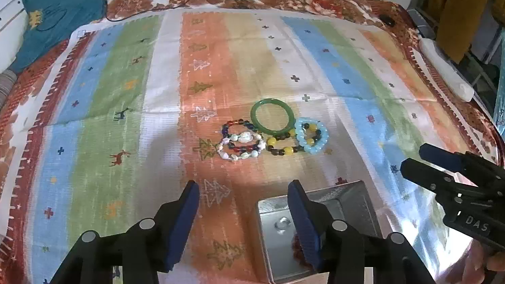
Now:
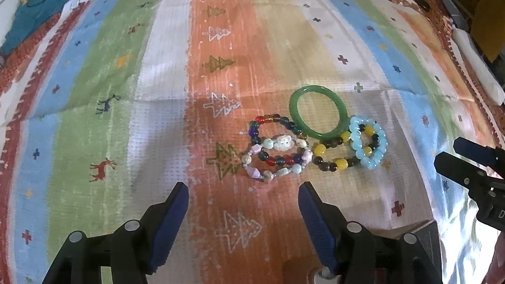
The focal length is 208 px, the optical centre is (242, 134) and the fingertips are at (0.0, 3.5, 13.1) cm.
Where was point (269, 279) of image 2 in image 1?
[237, 228]
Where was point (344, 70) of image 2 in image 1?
[295, 86]
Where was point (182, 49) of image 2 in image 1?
[174, 76]
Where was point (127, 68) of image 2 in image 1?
[135, 90]
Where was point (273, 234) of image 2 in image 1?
[238, 196]
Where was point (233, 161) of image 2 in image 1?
[211, 150]
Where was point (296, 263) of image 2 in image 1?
[256, 218]
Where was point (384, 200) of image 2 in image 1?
[328, 176]
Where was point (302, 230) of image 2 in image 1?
[259, 195]
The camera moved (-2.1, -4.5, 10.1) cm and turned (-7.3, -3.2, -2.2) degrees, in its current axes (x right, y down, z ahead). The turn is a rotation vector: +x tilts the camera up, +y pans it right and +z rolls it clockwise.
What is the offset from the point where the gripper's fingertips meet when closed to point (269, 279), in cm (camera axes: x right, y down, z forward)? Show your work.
Same point in image 1: (237, 228)
Lens distortion: too large to triangulate
Estimated depth ~ 15.1 cm
Right of the camera ~ 2.3 cm
Down from the camera ~ 12.8 cm
Offset = (right, down, depth) - fingertips = (2.3, 12.8, 15.1) - (0.0, 3.5, 13.1) = (2.3, 9.3, 2.0) cm
Between the fingers? no
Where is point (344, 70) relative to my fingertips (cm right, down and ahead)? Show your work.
Same point in image 1: (295, 86)
Lens distortion: too large to triangulate
Estimated depth ~ 27.4 cm
Right of the camera ~ 15.2 cm
Down from the camera ~ -9.5 cm
Offset = (right, down, depth) - fingertips = (15.2, -9.5, 27.4) - (0.0, 3.5, 13.1) = (15.2, -13.0, 14.3) cm
Between the fingers? no
